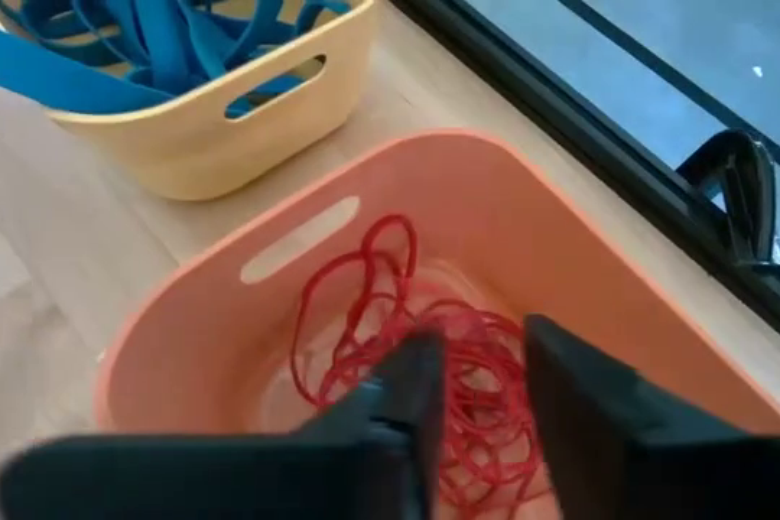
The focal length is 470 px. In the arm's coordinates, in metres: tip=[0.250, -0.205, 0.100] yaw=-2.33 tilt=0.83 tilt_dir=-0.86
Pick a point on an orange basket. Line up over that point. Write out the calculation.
Orange basket: pixel (454, 202)
Where the gripper would land: (436, 407)
Offset right in the image ≈ 0.001 m
Offset up in the image ≈ 0.071 m
Image right, in the arm's axes = (cos(yaw), sin(yaw)) = (cos(-2.33), sin(-2.33)) = (-0.688, -0.725)
Image up, in the arm's axes = (-sin(yaw), cos(yaw)) = (0.725, -0.688)
Move = offset right × image right + offset up × image up = 0.001 × (-0.688, -0.725) + 0.071 × (0.725, -0.688) = (0.051, -0.050) m
Target = tip + move = (0.250, -0.205) + (0.051, -0.050) = (0.301, -0.255) m
Length of the move = √(0.051² + (-0.050)²) = 0.071 m
Lined up before moving (within 0.02 m)? 0.071 ≥ 0.02, so no
